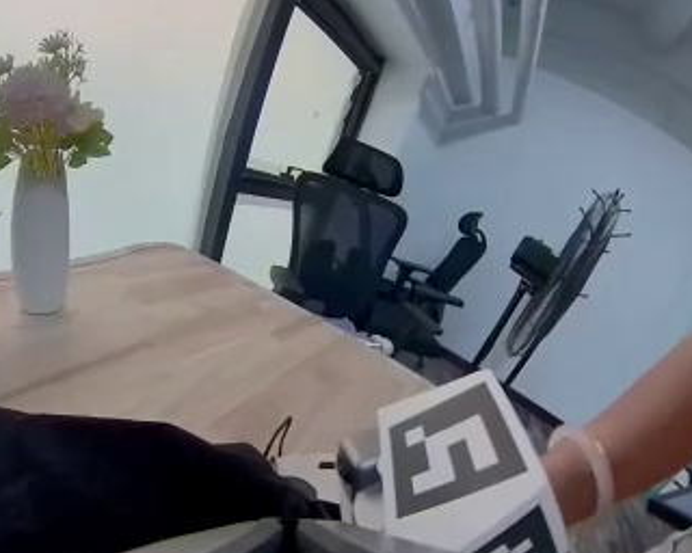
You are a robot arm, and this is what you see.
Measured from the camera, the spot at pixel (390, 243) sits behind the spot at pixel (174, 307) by one hundred six centimetres.
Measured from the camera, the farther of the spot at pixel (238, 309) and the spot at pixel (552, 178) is the spot at pixel (552, 178).
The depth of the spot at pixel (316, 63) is one hundred fifty-one centimetres.
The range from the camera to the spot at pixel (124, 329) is thirty-six centimetres.
